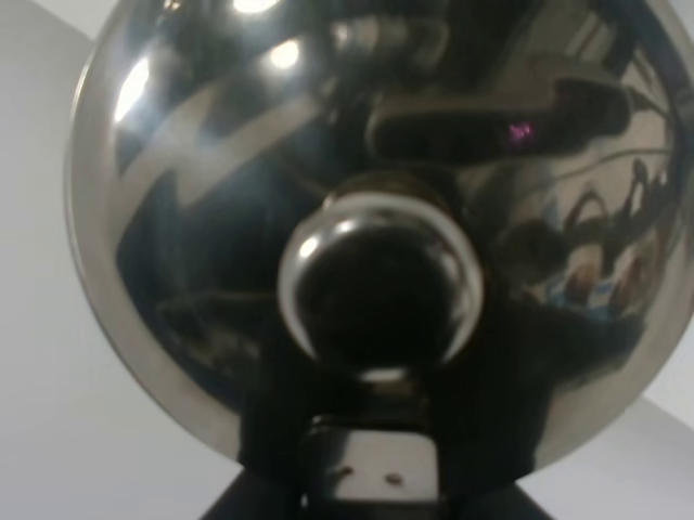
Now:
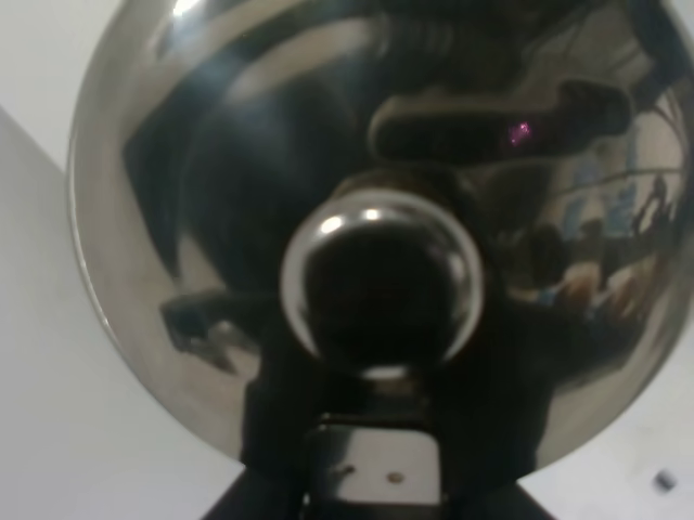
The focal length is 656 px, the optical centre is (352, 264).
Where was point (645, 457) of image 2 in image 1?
out of view
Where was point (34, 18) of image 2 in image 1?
out of view
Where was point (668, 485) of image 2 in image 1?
out of view
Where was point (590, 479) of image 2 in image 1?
out of view
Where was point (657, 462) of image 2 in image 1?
out of view
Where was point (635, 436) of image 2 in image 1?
out of view
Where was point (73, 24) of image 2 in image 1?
out of view
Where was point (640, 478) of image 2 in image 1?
out of view
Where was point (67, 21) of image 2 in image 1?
out of view
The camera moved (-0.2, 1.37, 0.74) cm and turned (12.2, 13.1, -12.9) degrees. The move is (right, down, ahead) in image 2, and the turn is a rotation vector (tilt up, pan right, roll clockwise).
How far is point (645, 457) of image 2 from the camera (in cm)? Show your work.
In image 1: out of view, so can't triangulate
Depth by eye: about 27.3 cm
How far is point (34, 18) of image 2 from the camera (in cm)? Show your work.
In image 1: out of view, so can't triangulate
Depth by eye: about 29.9 cm
